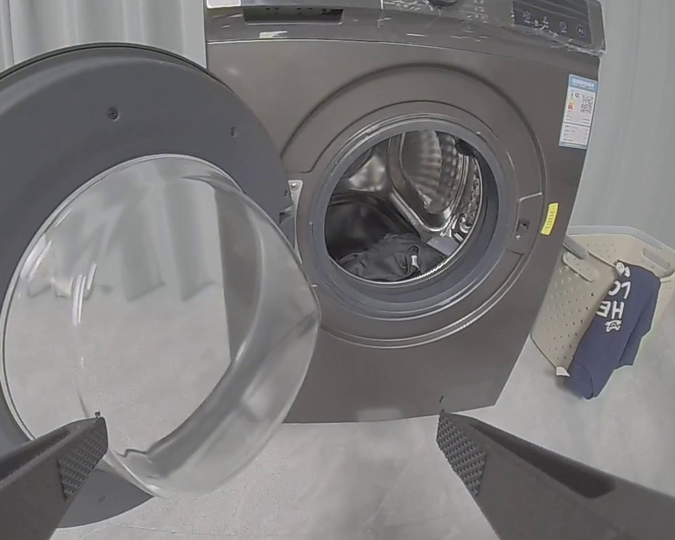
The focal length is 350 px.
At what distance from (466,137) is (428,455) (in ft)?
1.992

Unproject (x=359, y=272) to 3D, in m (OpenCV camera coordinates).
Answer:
(0.046, 0.006, 0.738)

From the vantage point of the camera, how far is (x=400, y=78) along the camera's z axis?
0.424 metres

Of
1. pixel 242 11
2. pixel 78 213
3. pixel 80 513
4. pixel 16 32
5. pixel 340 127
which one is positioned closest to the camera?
pixel 78 213

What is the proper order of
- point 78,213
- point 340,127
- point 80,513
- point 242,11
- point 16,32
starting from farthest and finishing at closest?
point 16,32 → point 340,127 → point 242,11 → point 80,513 → point 78,213

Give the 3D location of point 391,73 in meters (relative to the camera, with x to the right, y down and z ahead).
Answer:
(0.078, -0.250, 0.419)

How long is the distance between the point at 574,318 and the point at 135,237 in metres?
1.000

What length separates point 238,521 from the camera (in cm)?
52.7

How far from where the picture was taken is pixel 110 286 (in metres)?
0.220

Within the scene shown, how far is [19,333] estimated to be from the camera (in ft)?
0.524

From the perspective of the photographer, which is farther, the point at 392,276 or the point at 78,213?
the point at 392,276

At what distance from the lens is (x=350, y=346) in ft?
2.057

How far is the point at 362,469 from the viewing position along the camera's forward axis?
2.149ft

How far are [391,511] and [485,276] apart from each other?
44.9 cm

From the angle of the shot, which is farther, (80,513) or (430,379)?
(430,379)

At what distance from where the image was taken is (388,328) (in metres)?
0.625

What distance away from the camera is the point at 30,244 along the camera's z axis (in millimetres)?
157

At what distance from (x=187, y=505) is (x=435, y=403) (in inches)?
21.23

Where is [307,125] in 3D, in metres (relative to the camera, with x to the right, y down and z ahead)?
(-0.036, -0.188, 0.435)

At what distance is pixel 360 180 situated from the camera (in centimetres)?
77.4

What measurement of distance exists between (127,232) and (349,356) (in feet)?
1.595

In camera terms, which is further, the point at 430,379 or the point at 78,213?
the point at 430,379

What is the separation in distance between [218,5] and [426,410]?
2.697 ft
